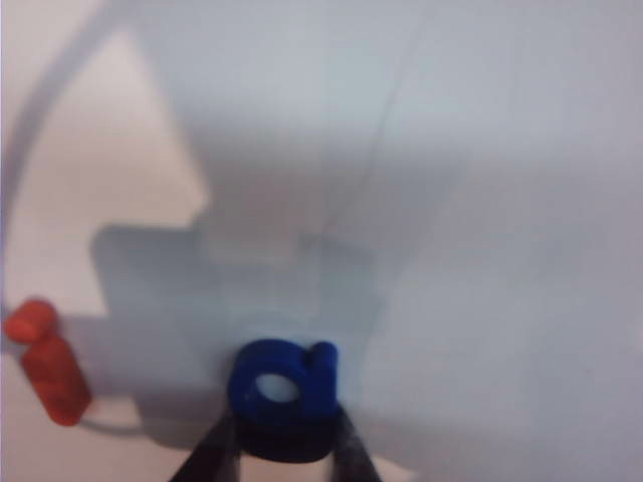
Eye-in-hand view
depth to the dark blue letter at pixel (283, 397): 9.8 cm.
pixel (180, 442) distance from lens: 11.4 cm.
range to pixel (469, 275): 8.6 cm.
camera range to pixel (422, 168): 7.6 cm.
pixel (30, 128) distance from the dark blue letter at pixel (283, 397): 7.0 cm.
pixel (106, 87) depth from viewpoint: 7.4 cm.
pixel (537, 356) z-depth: 9.4 cm.
